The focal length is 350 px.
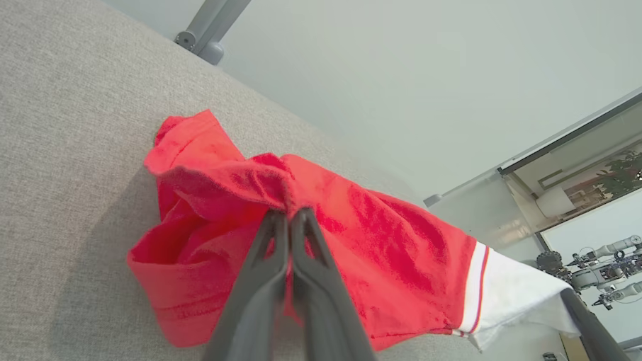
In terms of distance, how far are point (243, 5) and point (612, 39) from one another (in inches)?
34.11

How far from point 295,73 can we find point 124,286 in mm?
682

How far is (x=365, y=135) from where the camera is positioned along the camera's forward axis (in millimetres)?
1015

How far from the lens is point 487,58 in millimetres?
873

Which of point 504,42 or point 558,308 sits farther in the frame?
point 504,42

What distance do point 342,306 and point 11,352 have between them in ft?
0.592

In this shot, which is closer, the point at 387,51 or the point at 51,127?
the point at 51,127

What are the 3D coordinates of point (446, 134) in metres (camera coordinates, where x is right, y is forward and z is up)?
(0.363, 1.073, 0.135)

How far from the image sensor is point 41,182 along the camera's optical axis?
7.49 inches

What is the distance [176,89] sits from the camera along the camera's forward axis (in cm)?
33.2

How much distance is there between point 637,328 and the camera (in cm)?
282.9

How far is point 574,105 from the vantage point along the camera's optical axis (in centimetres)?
106.4

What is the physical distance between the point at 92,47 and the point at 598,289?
378.6 centimetres

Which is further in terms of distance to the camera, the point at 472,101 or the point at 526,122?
the point at 526,122

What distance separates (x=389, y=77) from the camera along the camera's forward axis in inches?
34.12

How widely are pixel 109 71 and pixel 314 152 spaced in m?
0.269

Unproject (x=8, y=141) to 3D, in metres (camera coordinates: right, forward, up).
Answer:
(-0.190, 0.187, 0.025)

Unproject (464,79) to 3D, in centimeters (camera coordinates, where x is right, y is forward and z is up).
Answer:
(35.3, 91.7, 25.0)

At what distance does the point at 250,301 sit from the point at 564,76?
113.8 centimetres

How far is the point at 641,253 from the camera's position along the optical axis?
2.869 meters

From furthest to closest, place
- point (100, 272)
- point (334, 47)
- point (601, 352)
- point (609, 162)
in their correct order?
point (609, 162)
point (334, 47)
point (601, 352)
point (100, 272)

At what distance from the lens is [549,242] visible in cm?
370.0

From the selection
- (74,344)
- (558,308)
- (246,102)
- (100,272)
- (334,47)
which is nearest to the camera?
(74,344)
